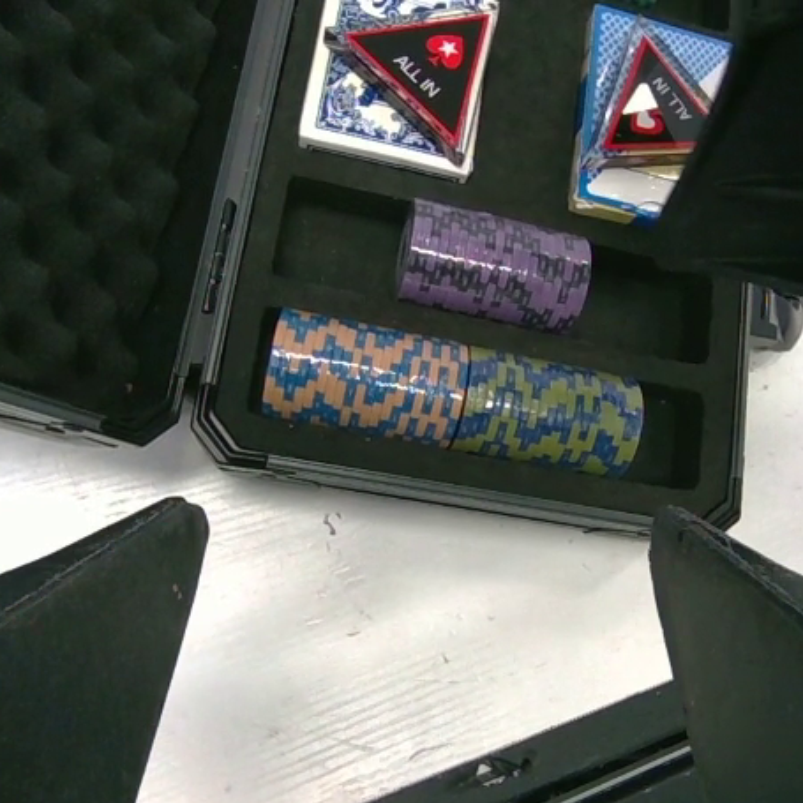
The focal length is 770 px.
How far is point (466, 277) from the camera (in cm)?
27.5
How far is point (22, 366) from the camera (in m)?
0.228
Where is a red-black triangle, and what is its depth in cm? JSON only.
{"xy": [419, 57], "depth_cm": 28.6}
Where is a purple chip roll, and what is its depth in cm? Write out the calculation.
Pixel: (498, 269)
Edge pixels: (402, 247), (587, 287)
Span in the image = sqrt((587 - 402)**2 + (287 - 247)**2) = 189 px
Physical span ~ 6.9 cm
Distance = focal length * physical span / span in the image = 770 * 6.9 / 189 = 28.1 cm
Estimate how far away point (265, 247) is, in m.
0.275
